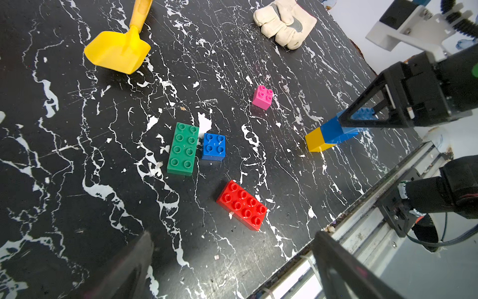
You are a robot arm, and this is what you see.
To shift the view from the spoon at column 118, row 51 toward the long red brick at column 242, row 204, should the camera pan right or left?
right

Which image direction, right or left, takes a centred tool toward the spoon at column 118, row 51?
left

